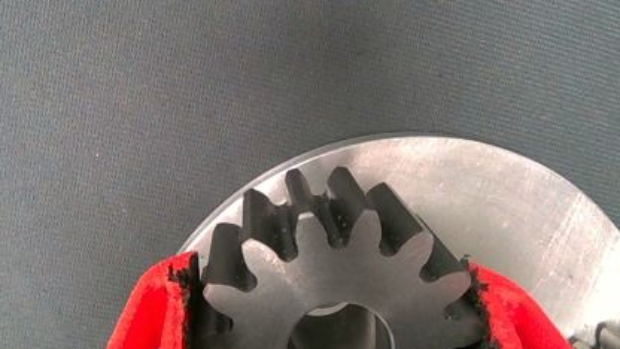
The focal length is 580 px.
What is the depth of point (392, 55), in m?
0.144
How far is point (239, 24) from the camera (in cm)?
13.9
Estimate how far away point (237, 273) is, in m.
0.085
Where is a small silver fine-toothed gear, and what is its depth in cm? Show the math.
Location: (333, 288)
Edges: (216, 322), (479, 322)
Span in the image = 479 - 216 = 263 px
True span: about 3.7 cm
Depth = focal length * true span / span in the image = 580 * 3.7 / 263 = 8.2 cm
